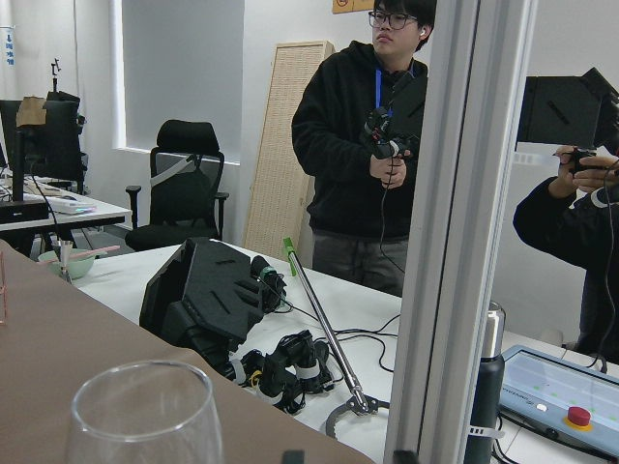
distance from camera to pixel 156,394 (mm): 236
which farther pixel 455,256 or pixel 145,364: pixel 455,256
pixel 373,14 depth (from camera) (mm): 1208
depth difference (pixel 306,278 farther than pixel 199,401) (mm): 860
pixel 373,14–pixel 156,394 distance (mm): 1207
